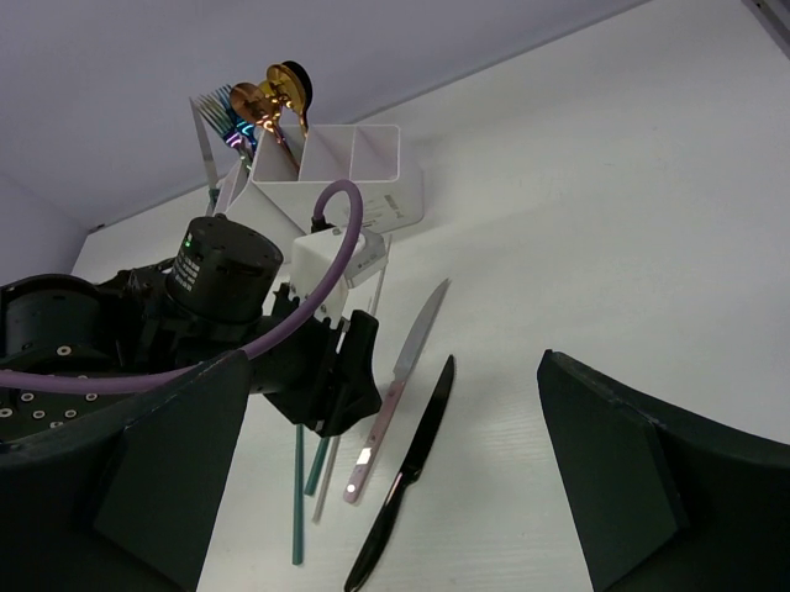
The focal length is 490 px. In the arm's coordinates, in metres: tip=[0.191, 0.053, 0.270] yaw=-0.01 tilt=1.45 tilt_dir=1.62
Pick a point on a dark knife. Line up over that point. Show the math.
Dark knife: at (410, 471)
Going straight down, the gripper lands at: (556, 505)
Offset right in the image ≈ -0.115 m
Offset up in the image ≈ 0.035 m
Image right, in the arm's axes = (cos(yaw), sin(yaw)) = (cos(-0.01), sin(-0.01)) = (1.000, -0.010)
Image up, in the arm's axes = (-sin(yaw), cos(yaw)) = (0.010, 1.000)
Move = offset right × image right + offset up × image up = -0.115 × (1.000, -0.010) + 0.035 × (0.010, 1.000) = (-0.115, 0.036) m
New position = tip + move = (0.191, 0.053) + (-0.115, 0.036) = (0.076, 0.089) m
Distance to move = √((-0.115)² + 0.036²) = 0.121 m
Lined up before the move (within 0.02 m)? 0.121 ≥ 0.02, so no
